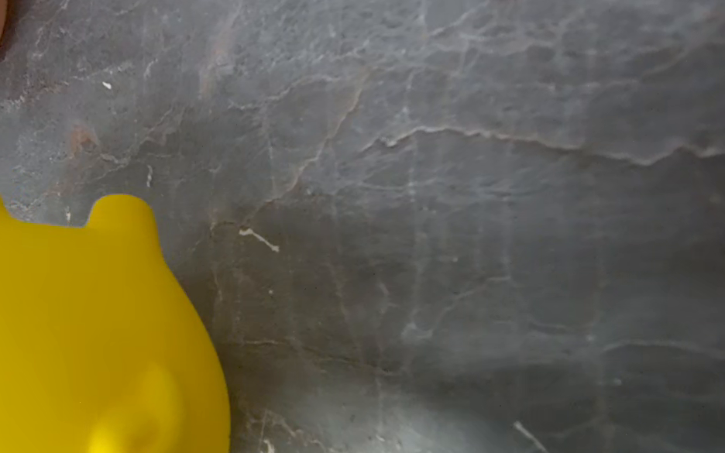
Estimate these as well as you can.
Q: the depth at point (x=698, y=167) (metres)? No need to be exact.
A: roughly 0.11 m
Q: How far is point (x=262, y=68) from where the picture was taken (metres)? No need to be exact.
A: roughly 0.15 m
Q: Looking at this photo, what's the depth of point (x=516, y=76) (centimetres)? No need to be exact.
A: roughly 12 cm
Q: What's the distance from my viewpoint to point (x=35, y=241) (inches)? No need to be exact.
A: roughly 4 in
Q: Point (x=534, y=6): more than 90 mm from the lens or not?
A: yes
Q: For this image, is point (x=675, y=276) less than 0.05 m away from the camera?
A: no
